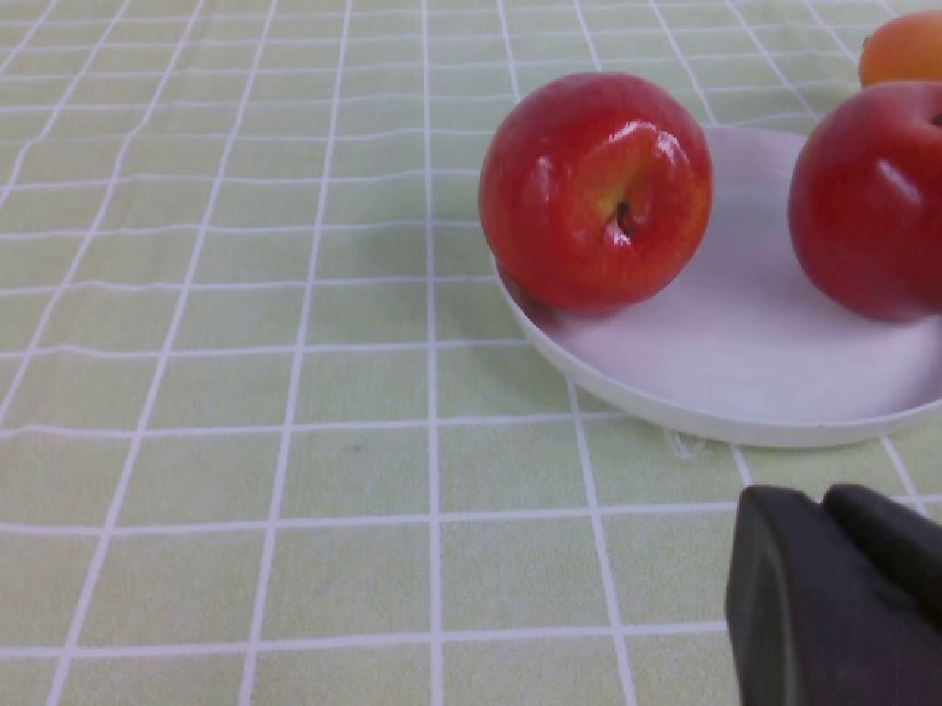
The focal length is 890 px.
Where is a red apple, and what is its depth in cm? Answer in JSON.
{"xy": [596, 184], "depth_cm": 28.1}
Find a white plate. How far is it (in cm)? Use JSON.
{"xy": [741, 356], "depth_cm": 31.3}
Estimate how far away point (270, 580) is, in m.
0.251
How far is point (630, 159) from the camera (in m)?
0.281
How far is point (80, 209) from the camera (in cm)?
39.1
